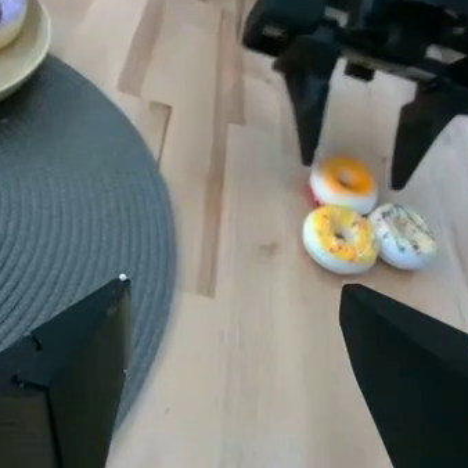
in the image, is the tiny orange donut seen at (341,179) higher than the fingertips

Yes.

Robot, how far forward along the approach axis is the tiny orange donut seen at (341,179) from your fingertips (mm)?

I'd say 209 millimeters.

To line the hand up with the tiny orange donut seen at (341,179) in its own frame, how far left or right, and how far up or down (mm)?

Move the gripper 86 millimeters right and 23 millimeters down.

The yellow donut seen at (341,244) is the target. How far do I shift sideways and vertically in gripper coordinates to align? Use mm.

To center the yellow donut seen at (341,244) on the tool axis, the gripper moves 72 millimeters right and 48 millimeters down.

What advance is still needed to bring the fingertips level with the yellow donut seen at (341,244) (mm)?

It's 151 millimeters.

